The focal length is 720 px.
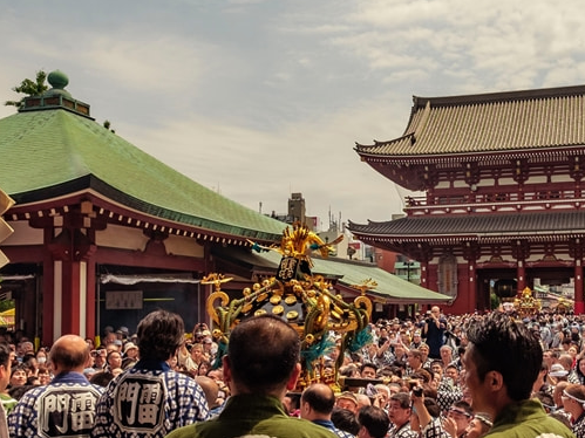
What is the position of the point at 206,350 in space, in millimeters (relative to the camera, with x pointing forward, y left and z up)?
(11183, 1299, -2048)

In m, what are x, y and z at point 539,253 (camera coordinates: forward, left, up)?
(31.88, -11.36, -1.59)

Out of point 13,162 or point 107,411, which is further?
point 13,162

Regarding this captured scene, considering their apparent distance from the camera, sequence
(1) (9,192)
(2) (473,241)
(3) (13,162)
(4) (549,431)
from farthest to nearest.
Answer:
(2) (473,241)
(3) (13,162)
(1) (9,192)
(4) (549,431)

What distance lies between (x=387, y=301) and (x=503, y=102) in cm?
1651

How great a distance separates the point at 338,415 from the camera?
4351mm

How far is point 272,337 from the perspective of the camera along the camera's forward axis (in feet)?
8.11

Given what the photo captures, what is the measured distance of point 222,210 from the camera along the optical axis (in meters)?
18.4

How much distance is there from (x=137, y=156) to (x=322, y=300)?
13652mm

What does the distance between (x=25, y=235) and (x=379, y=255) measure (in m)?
51.1

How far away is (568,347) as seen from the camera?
16395mm

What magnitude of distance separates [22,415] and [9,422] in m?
0.11

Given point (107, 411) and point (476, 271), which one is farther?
point (476, 271)

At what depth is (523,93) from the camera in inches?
1544

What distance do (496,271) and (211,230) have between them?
21.5m

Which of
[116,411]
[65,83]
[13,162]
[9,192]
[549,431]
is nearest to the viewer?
[549,431]

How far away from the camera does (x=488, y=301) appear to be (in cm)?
3518

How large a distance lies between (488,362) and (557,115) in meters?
37.1

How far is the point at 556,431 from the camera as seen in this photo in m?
2.56

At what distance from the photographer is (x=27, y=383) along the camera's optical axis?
8.34 m

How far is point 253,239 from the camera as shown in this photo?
15.9 metres

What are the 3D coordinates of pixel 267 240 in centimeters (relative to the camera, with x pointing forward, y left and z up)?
(1579, 51, -49)

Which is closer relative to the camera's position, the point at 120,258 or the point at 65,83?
the point at 120,258
